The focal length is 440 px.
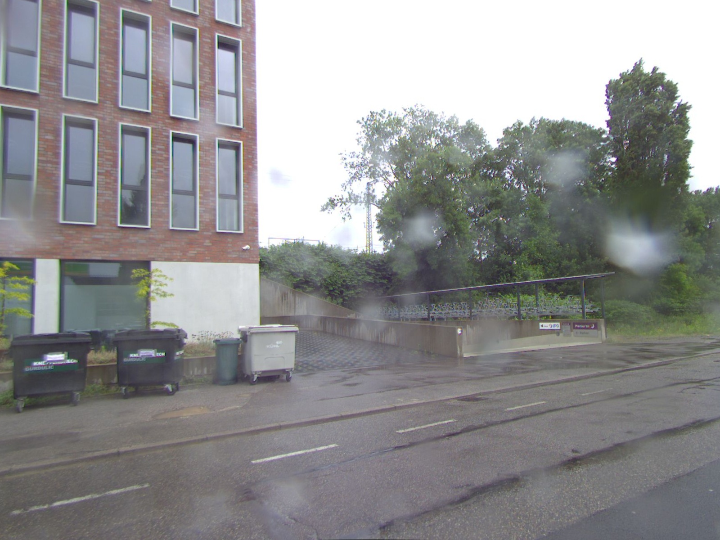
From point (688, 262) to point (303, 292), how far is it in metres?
52.7

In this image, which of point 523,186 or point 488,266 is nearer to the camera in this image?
point 488,266

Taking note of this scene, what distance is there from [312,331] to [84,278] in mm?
15149

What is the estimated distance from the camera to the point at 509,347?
23633 mm

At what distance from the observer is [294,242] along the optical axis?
142ft

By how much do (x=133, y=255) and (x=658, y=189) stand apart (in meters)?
47.3

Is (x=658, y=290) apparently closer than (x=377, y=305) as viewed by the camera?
No

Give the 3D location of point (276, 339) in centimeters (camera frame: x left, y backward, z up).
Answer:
(197, -1058, -159)

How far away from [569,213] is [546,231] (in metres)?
3.18

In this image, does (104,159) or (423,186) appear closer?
(104,159)

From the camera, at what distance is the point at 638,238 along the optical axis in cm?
4523

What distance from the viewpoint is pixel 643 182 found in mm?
46697

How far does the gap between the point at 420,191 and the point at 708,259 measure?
6880 centimetres

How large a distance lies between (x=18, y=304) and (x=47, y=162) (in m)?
4.13

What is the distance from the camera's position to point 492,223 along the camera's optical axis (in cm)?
4448

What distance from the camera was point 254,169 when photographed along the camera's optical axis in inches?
584

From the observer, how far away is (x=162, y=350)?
9.14m

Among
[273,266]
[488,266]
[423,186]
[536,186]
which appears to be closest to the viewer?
[423,186]

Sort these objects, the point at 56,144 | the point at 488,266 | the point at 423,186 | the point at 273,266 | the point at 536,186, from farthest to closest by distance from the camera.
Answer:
1. the point at 536,186
2. the point at 488,266
3. the point at 273,266
4. the point at 423,186
5. the point at 56,144

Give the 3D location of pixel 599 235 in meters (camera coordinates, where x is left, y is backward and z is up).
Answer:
(-29.25, -53.21, 4.05)

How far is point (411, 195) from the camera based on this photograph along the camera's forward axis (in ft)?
128

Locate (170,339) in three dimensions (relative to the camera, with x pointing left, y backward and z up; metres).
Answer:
(3.90, -9.23, -1.37)

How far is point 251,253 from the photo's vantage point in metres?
14.6
